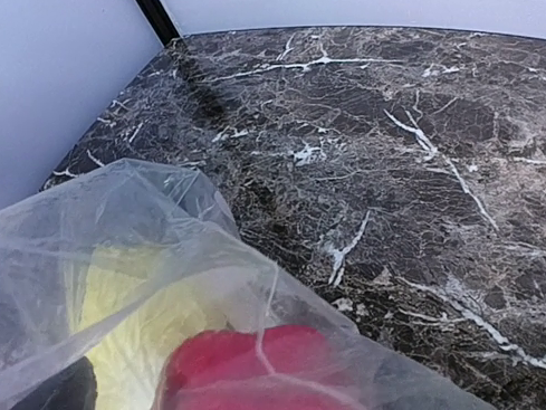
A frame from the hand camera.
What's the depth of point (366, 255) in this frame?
Roughly 0.288 meters.
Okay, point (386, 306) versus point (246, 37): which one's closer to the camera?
Point (386, 306).
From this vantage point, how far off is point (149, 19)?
Roughly 0.672 meters.
